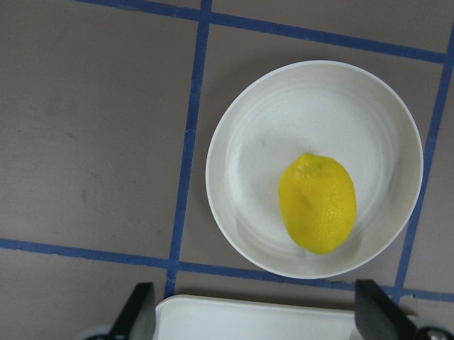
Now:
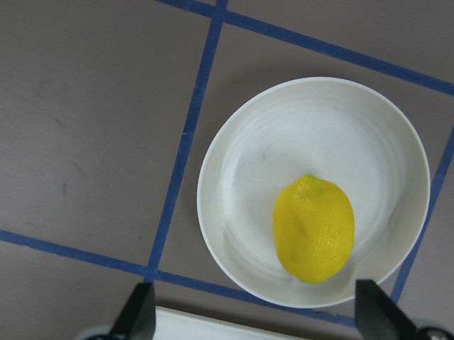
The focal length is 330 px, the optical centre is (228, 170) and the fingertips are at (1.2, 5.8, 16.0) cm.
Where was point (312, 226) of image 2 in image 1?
[315, 199]
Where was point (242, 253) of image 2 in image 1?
[256, 235]
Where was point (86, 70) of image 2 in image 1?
[90, 84]
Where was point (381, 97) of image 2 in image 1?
[365, 73]
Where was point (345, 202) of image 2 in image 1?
[344, 174]
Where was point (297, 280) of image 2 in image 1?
[309, 253]
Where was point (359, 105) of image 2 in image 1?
[346, 83]
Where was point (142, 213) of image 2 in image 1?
[158, 210]
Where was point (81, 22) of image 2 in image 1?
[80, 40]
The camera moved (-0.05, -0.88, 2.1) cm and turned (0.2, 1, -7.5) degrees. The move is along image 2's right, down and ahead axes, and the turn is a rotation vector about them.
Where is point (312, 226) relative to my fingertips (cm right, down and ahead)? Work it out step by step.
Same point in image 1: (315, 199)
Lens distortion: small
Corrected for the turn = (315, 199) rotated by (-0.2, -1, 7.5) degrees = (304, 211)
Shift in y = 211 - 226 = -15 px
Pixels from centre = 211 - 170 = 41 px
Depth = (focal length * move down - pixels from centre * move ahead) / shift = (330 * (-0.88) - 41 * 2.1) / (-15) = (-290.4 - 86.1) / (-15) = -376.5 / (-15) = 25.1 cm
Right of the camera = (x - centre x) * depth / focal length = (312 - 228) * 25.1 / 330 = 6.4 cm
Down from the camera = (y - centre y) * depth / focal length = (226 - 170) * 25.1 / 330 = 4.3 cm
From the fingertips = (right, down, depth) - fingertips = (6.4, 4.3, 25.1) - (1.2, 5.8, 16.0) = (5.2, -1.5, 9.1) cm
Is that point where the fingertips would close? no
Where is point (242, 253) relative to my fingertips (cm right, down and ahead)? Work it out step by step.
Same point in image 1: (256, 235)
Lens distortion: small
Corrected for the turn = (256, 235) rotated by (-0.2, -1, 7.5) degrees = (241, 239)
Shift in y = 239 - 253 = -14 px
Pixels from centre = 239 - 170 = 69 px
Depth = (focal length * move down - pixels from centre * move ahead) / shift = (330 * (-0.88) - 69 * 2.1) / (-14) = (-290.4 - 144.9) / (-14) = -435.3 / (-14) = 31.1 cm
Right of the camera = (x - centre x) * depth / focal length = (242 - 228) * 31.1 / 330 = 1.3 cm
Down from the camera = (y - centre y) * depth / focal length = (253 - 170) * 31.1 / 330 = 7.8 cm
From the fingertips = (right, down, depth) - fingertips = (1.3, 7.8, 31.1) - (1.2, 5.8, 16.0) = (0.1, 2.0, 15.1) cm
Is that point where the fingertips would close? no
